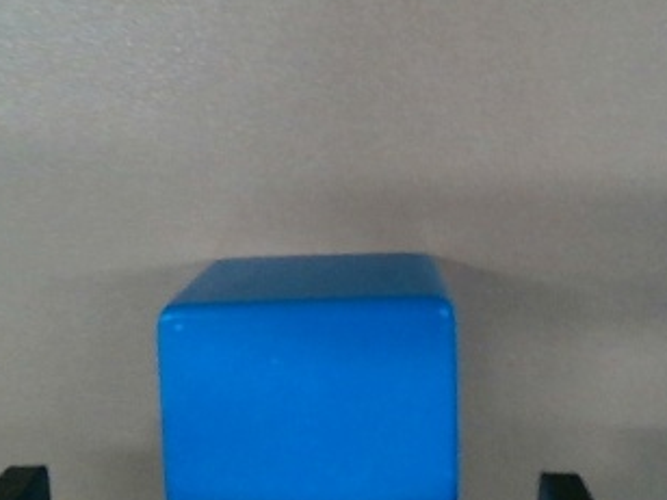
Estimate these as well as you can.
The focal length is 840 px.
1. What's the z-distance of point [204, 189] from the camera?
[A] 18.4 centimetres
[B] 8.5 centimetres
A
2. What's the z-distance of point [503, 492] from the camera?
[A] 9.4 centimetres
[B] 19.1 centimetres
B
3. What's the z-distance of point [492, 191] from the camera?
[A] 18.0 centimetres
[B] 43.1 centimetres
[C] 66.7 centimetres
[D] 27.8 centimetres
A
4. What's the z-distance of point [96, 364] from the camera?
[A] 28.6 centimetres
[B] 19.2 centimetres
B
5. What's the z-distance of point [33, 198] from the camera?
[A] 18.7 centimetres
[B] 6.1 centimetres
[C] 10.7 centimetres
A
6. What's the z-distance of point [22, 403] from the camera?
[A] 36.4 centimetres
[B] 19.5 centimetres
B
